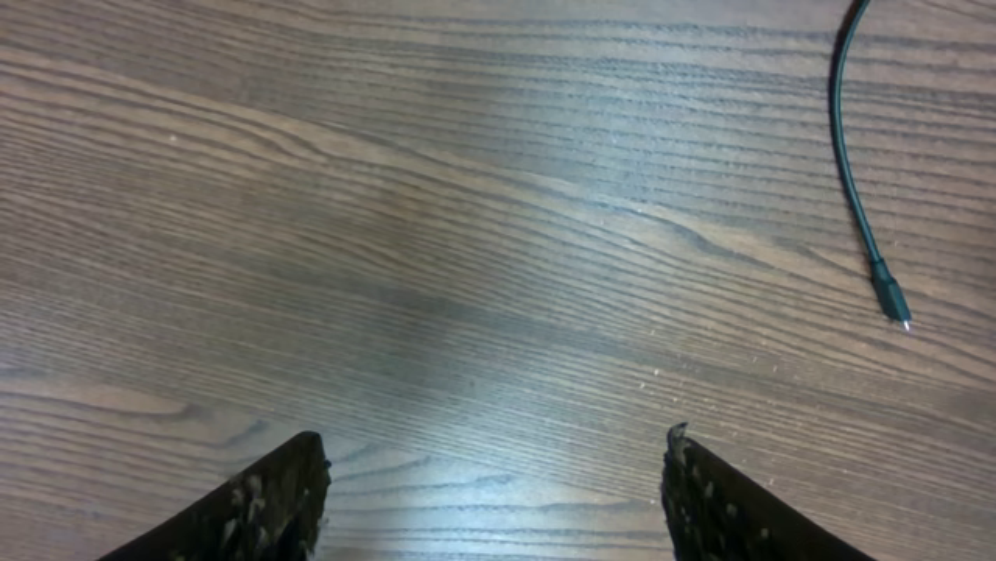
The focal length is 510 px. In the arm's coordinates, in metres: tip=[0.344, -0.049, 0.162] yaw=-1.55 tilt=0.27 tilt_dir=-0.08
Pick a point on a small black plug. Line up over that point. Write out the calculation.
Small black plug: pixel (887, 287)
Where the gripper would land: (489, 284)
Error right in the picture ≈ 0.209 m
Error up in the picture ≈ 0.000 m
Picture right, in the arm's axes = (cos(yaw), sin(yaw)) = (cos(-1.55), sin(-1.55)) = (0.021, -1.000)
Picture up, in the arm's axes = (-sin(yaw), cos(yaw)) = (1.000, 0.021)
Move = error right × picture right + error up × picture up = 0.209 × (0.021, -1.000) + 0.000 × (1.000, 0.021) = (0.004, -0.209) m
Goal = tip + move = (0.344, -0.049) + (0.004, -0.209) = (0.348, -0.258) m
Distance to move = √(0.004² + (-0.209)²) = 0.209 m
Lined up before the move (within 0.02 m)? 0.209 ≥ 0.02, so no
